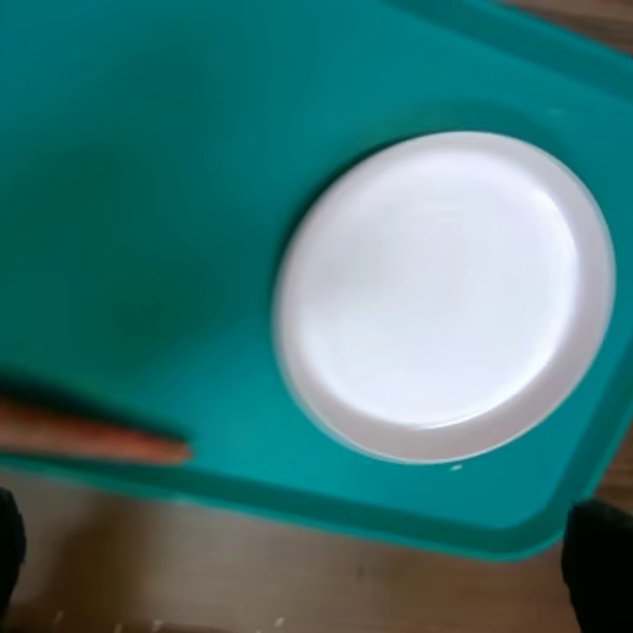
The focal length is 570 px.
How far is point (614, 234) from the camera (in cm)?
32.8
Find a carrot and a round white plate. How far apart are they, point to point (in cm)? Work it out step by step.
Carrot: at (14, 428), depth ≈ 29.7 cm
Round white plate: at (443, 306), depth ≈ 32.6 cm
Difference in the image plane ≈ 24.0 cm
Depth difference = 32.6 − 29.7 = 2.9 cm
Distance = √(difference in the image plane² + depth difference²) = √(24.0² + 2.9²) = 24.2 cm
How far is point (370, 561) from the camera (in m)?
0.385
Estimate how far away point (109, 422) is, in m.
0.329
